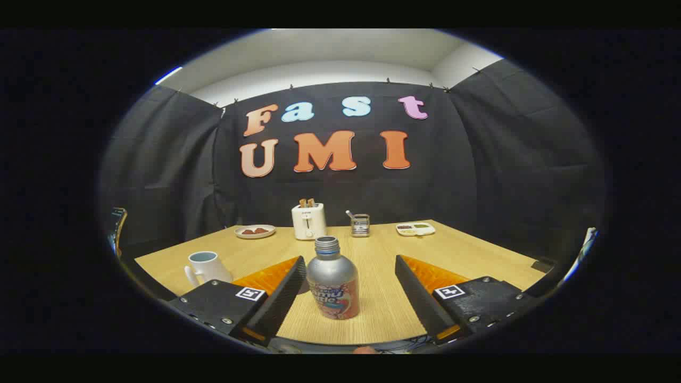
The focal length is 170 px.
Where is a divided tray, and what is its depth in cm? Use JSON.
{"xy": [415, 229], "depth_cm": 65.9}
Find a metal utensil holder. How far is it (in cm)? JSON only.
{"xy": [360, 225], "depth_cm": 68.8}
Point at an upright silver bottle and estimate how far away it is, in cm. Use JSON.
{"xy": [332, 280], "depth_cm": 17.8}
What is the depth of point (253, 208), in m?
0.980
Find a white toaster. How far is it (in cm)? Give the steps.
Pixel: (308, 221)
Opposite edges: (293, 223), (325, 219)
Span in pixels = sqrt((325 - 293)^2 + (223 - 219)^2) = 32 px
Physical span: about 13.2 cm
Distance = focal length * physical span / span in pixels = 170 * 13.2 / 32 = 70.1 cm
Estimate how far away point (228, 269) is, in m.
0.356
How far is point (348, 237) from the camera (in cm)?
70.2
